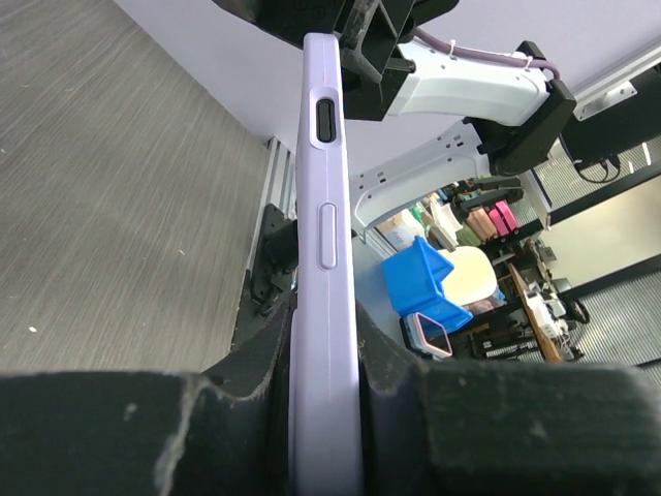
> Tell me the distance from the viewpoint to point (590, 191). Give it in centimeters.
476.6 cm
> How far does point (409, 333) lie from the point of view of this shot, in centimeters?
85.7 cm
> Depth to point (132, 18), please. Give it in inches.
25.0 in
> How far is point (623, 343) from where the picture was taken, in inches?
151.2 in
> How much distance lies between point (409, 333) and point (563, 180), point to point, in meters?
5.051 m
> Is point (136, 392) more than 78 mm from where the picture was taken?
no
